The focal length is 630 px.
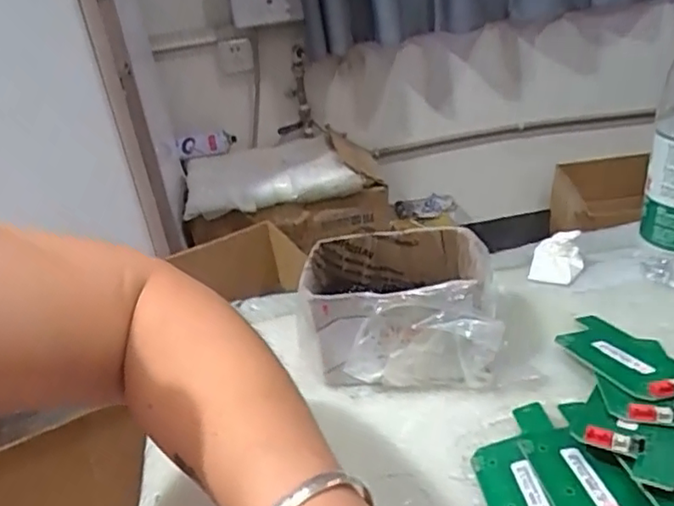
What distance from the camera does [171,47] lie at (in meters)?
1.615

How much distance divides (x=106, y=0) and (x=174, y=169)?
0.518 m

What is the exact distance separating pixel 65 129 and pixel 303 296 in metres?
1.048

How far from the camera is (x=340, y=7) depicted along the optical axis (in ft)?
4.966

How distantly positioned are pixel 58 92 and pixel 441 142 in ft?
3.868

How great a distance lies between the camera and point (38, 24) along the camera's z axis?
1.207 metres

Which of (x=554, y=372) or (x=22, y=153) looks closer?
(x=554, y=372)

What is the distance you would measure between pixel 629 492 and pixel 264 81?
1.586 meters

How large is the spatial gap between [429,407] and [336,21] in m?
1.300

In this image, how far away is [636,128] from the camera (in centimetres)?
203.9

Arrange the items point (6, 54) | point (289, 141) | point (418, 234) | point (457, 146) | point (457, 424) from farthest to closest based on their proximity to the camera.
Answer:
point (457, 146), point (289, 141), point (6, 54), point (418, 234), point (457, 424)

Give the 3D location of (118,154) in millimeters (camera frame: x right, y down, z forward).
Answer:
(-439, -199, 1259)

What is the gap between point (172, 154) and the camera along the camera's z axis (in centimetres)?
163.6

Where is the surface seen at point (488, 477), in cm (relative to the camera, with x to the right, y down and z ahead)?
(9.0, 13.3, 37.0)

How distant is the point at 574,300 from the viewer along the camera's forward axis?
521 mm

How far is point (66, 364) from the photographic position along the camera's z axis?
0.898ft

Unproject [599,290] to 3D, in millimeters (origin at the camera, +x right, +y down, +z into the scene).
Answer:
(217, 31, 519)

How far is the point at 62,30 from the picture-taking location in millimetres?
1184

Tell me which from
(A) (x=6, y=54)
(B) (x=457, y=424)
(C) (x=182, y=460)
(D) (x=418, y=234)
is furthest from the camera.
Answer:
(A) (x=6, y=54)

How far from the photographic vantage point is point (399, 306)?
42.0cm

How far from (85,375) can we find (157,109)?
1363mm

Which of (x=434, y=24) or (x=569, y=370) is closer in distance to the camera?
(x=569, y=370)

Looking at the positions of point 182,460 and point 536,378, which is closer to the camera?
point 182,460
